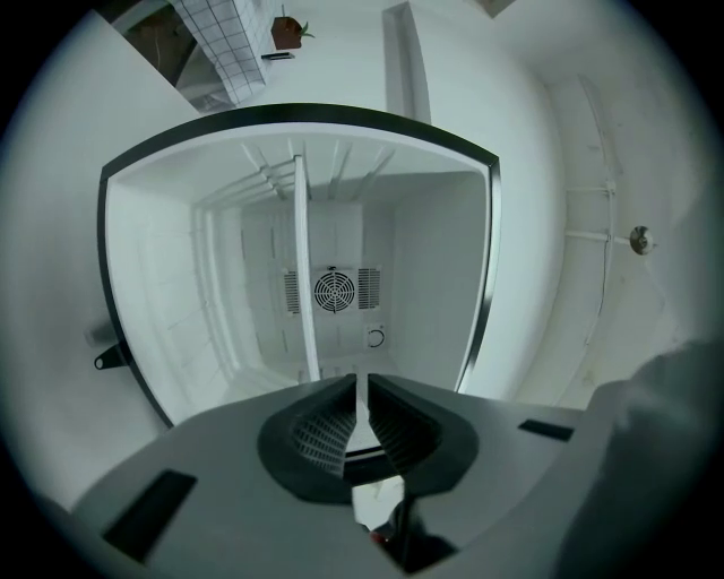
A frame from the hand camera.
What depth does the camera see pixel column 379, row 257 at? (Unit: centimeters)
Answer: 34.8 centimeters.
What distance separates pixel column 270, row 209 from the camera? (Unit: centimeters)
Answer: 27.8 centimeters.
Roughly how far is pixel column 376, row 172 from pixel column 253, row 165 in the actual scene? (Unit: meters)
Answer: 0.142 meters.
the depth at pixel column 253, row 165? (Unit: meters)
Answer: 0.150 meters.
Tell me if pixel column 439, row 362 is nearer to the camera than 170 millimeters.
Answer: Nope.
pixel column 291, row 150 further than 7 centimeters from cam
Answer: Yep.
